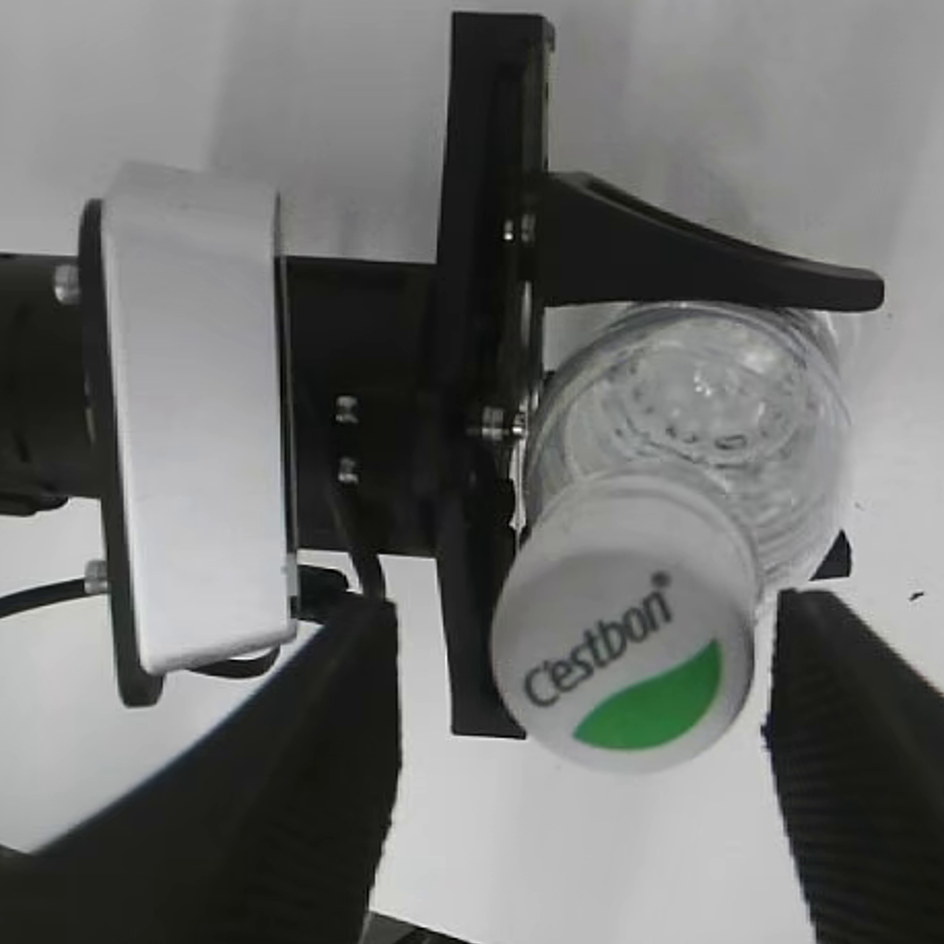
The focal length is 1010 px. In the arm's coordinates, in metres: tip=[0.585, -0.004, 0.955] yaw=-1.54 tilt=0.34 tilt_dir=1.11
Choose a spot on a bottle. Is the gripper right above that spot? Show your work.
Bottle: at (708, 423)
Where the gripper would land: (589, 668)
Gap right in the image ≈ 0.002 m
Gap up in the image ≈ 0.015 m
Image right, in the arm's axes = (cos(yaw), sin(yaw)) = (cos(-1.54), sin(-1.54)) = (0.031, -1.000)
Image up, in the arm's axes = (-sin(yaw), cos(yaw)) = (1.000, 0.031)
Move = gap right · image right + gap up · image up = 0.002 · (0.031, -1.000) + 0.015 · (1.000, 0.031) = (0.015, -0.002) m
Goal = tip + move = (0.585, -0.004) + (0.015, -0.002) = (0.600, -0.006) m
Distance to move = √(0.015² + (-0.002)²) = 0.015 m
Lined up (within 0.02 m)? 0.015 < 0.02, so yes
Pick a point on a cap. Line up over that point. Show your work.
Cap: at (625, 646)
Where the gripper would land: (589, 668)
Gap right in the image ≈ 0.004 m
Gap up in the image ≈ 0.005 m
Image right, in the arm's axes = (cos(yaw), sin(yaw)) = (cos(-1.54), sin(-1.54)) = (0.031, -1.000)
Image up, in the arm's axes = (-sin(yaw), cos(yaw)) = (1.000, 0.031)
Move = gap right · image right + gap up · image up = 0.004 · (0.031, -1.000) + 0.005 · (1.000, 0.031) = (0.005, -0.004) m
Goal = tip + move = (0.585, -0.004) + (0.005, -0.004) = (0.590, -0.008) m
Distance to move = √(0.005² + (-0.004)²) = 0.006 m
Lined up already (within 0.02 m)? 0.006 < 0.02, so yes
